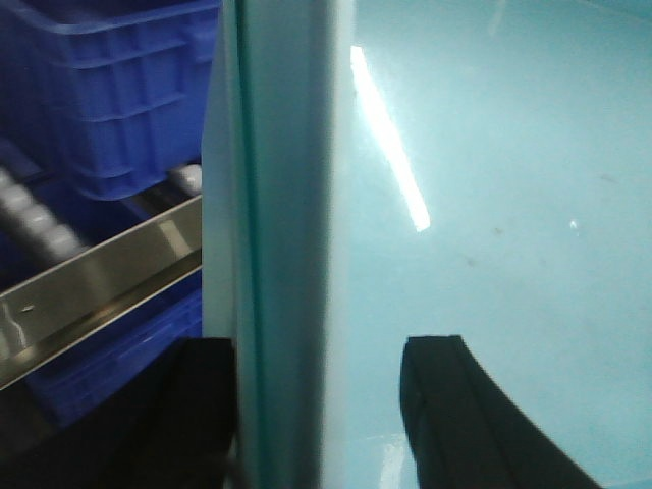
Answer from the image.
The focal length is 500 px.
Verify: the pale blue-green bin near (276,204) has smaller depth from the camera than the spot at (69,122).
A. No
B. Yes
B. Yes
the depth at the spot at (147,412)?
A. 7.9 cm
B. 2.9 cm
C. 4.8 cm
A. 7.9 cm
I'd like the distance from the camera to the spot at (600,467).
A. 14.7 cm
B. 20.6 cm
B. 20.6 cm
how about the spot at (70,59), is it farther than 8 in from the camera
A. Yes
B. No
A. Yes
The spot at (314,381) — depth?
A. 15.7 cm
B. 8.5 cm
B. 8.5 cm
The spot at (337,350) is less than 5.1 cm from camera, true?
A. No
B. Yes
A. No
